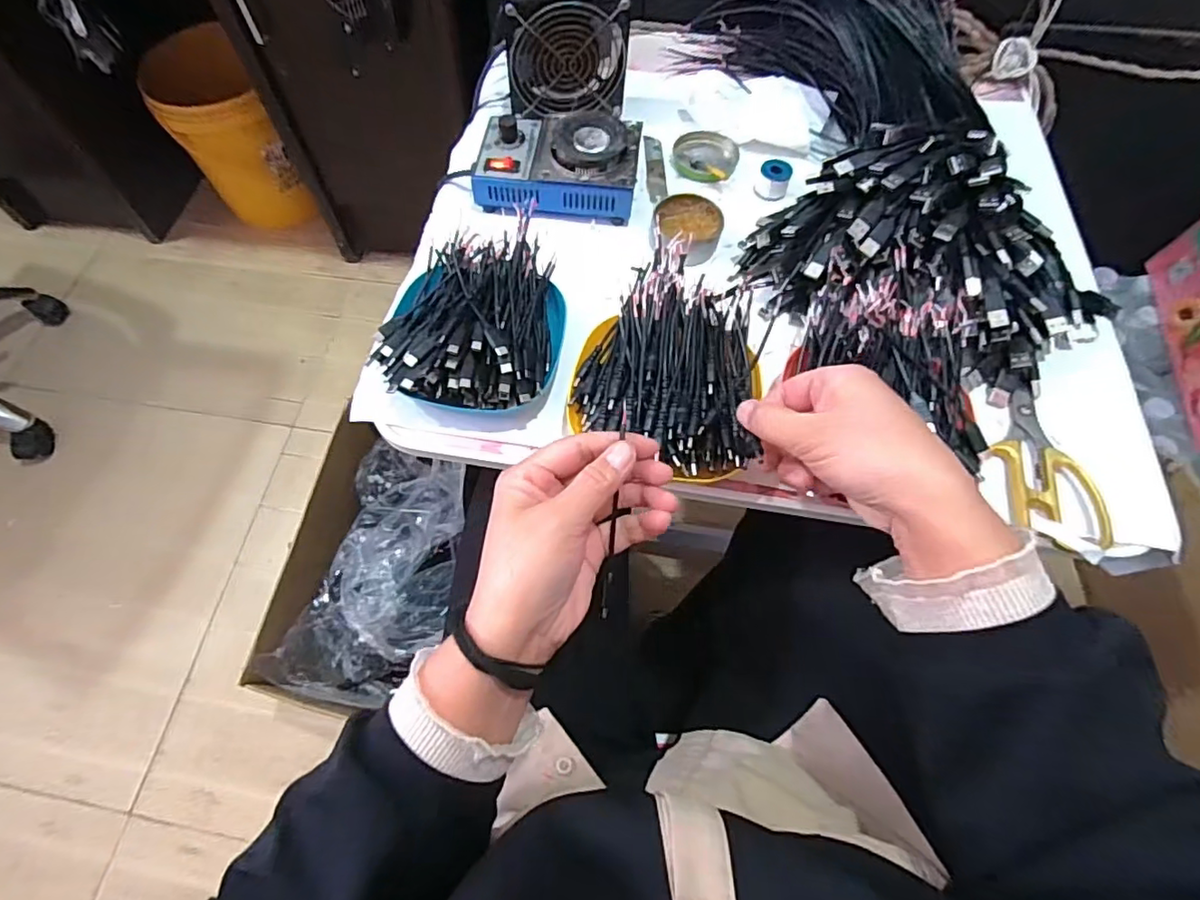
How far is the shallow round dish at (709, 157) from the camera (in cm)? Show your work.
Edge pixels: (671, 157), (739, 157)
Real size ≈ 6.9 cm
Size in the image = 739 - 671 = 68 px
Focal length ≈ 580 px
Distance from the camera = focal length * real size / size in the image = 580 * 6.9 / 68 = 58.9 cm
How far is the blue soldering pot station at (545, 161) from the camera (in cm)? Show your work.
Edge pixels: (471, 169), (637, 168)
Real size ≈ 15.8 cm
Size in the image = sqrt((637 - 471)^2 + (169 - 168)^2) = 166 px
Distance from the camera = focal length * real size / size in the image = 580 * 15.8 / 166 = 55.2 cm
